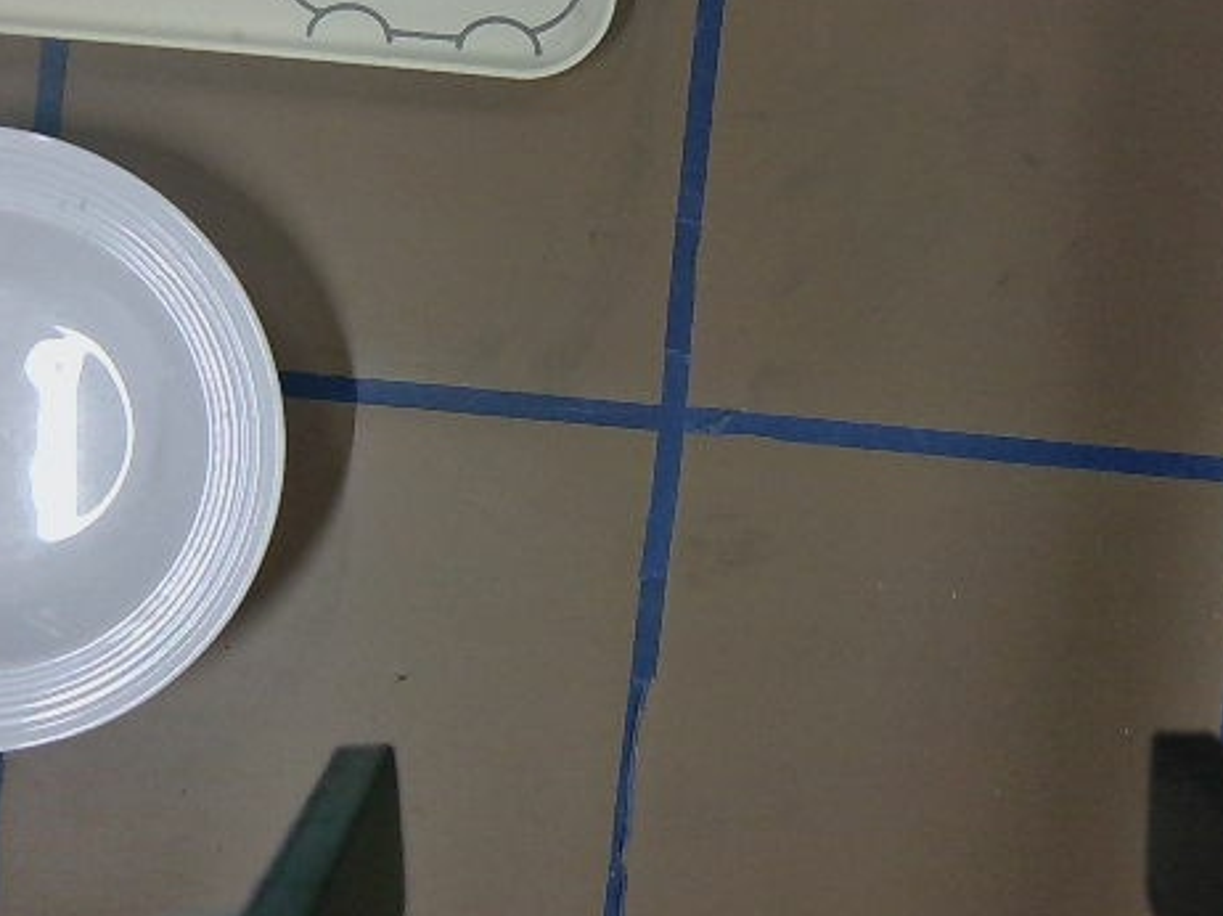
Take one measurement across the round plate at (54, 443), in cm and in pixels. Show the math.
Real size ≈ 21.8 cm
Edges: (54, 141), (54, 737)
Apparent size = 737 - 141 = 596 px
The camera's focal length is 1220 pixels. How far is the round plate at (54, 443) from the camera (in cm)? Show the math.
Distance = focal length · real size / apparent size = 1220 · 21.8 / 596 = 44.6 cm
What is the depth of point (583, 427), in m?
0.479
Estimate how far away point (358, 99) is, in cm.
46.8
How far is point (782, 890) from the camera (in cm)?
49.0
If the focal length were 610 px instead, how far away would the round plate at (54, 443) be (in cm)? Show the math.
Distance = focal length · real size / apparent size = 610 · 21.8 / 596 = 22.3 cm
